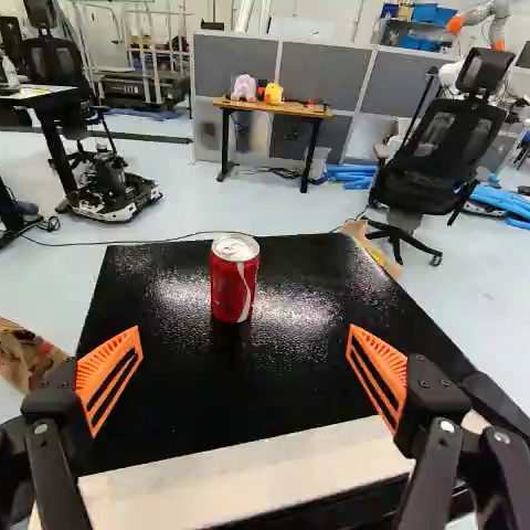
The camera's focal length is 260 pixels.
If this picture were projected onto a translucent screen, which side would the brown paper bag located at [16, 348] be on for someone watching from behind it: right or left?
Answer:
right
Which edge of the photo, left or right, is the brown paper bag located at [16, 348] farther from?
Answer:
right
